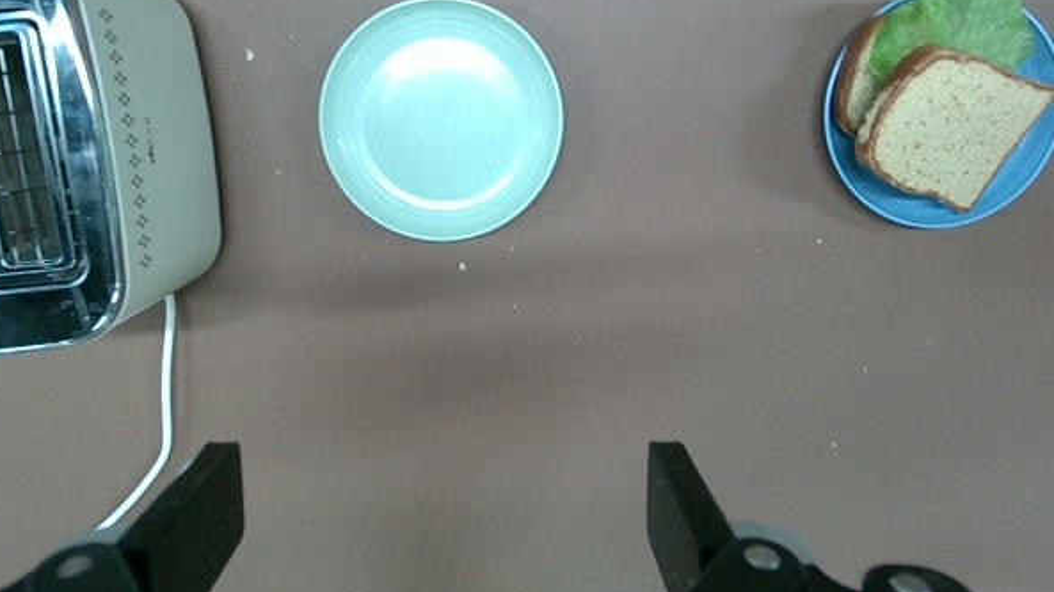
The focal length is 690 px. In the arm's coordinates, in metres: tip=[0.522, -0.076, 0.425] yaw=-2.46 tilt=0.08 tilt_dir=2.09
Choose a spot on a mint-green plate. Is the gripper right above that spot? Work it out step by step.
Mint-green plate: at (441, 118)
Spot straight below the gripper: (485, 186)
Gap right in the image ≈ -0.035 m
Gap up in the image ≈ 0.058 m
Image right, in the arm's axes = (cos(yaw), sin(yaw)) = (cos(-2.46), sin(-2.46)) = (-0.777, -0.630)
Image up, in the arm's axes = (-sin(yaw), cos(yaw)) = (0.630, -0.777)
Move = gap right × image right + gap up × image up = -0.035 × (-0.777, -0.630) + 0.058 × (0.630, -0.777) = (0.064, -0.023) m
Goal = tip + move = (0.522, -0.076) + (0.064, -0.023) = (0.586, -0.099) m
Length of the move = √(0.064² + (-0.023)²) = 0.068 m
Lined up (within 0.02 m)? 0.068 ≥ 0.02, so no
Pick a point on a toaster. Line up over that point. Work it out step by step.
Toaster: at (43, 143)
Spot straight below the gripper: (485, 186)
Gap right in the image ≈ -0.258 m
Gap up in the image ≈ 0.058 m
Image right, in the arm's axes = (cos(yaw), sin(yaw)) = (cos(-2.46), sin(-2.46)) = (-0.777, -0.630)
Image up, in the arm's axes = (-sin(yaw), cos(yaw)) = (0.630, -0.777)
Move = gap right × image right + gap up × image up = -0.258 × (-0.777, -0.630) + 0.058 × (0.630, -0.777) = (0.237, 0.117) m
Goal = tip + move = (0.522, -0.076) + (0.237, 0.117) = (0.759, 0.041) m
Length of the move = √(0.237² + 0.117²) = 0.264 m
Lined up before the move (within 0.02 m)? 0.264 ≥ 0.02, so no
